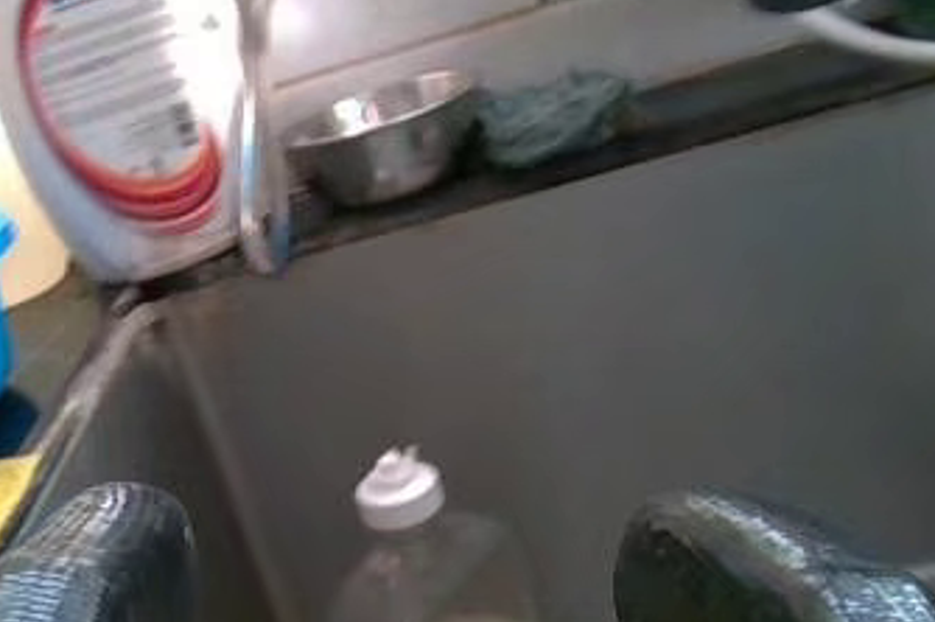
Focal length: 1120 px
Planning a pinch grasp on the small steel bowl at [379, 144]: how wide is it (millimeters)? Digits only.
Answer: 74
